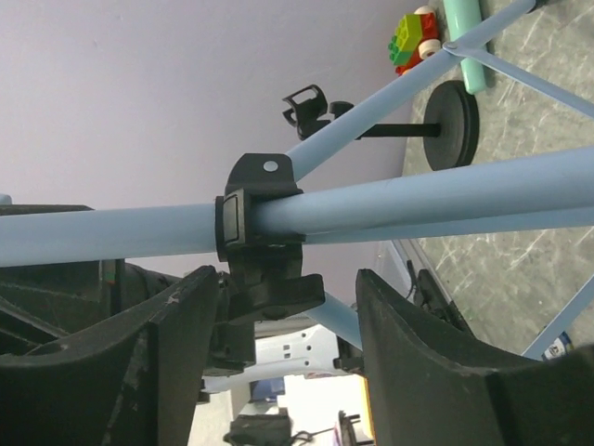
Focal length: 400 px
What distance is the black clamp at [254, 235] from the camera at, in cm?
About 12.9 centimeters.
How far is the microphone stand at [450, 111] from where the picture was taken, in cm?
45.8 centimeters or so.
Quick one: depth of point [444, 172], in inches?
It's about 4.1 inches away.
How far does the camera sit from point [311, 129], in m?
The camera is 0.470 meters from point [311, 129].
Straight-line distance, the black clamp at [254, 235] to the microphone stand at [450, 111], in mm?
Straight line: 401 millimeters.
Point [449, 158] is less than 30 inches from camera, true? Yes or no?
Yes.
